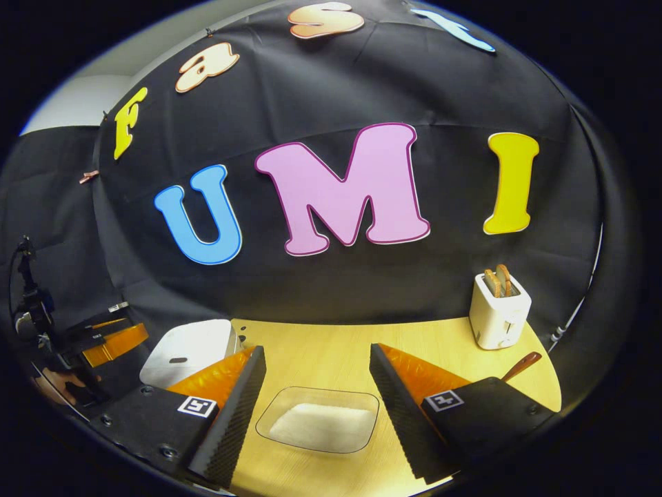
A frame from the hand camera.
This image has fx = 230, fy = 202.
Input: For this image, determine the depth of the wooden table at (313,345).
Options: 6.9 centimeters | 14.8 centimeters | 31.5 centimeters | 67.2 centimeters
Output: 67.2 centimeters
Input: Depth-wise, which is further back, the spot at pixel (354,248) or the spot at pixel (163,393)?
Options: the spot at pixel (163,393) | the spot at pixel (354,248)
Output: the spot at pixel (354,248)
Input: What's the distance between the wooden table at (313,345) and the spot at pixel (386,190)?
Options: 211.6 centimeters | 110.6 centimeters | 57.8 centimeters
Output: 57.8 centimeters
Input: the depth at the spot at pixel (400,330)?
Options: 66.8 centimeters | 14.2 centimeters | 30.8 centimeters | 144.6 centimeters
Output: 66.8 centimeters
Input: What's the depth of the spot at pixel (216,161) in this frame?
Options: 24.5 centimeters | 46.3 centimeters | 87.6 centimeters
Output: 46.3 centimeters
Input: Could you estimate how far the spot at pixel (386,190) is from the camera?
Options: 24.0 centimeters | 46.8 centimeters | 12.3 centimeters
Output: 46.8 centimeters
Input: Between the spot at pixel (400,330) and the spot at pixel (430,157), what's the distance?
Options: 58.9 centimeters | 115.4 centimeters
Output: 58.9 centimeters
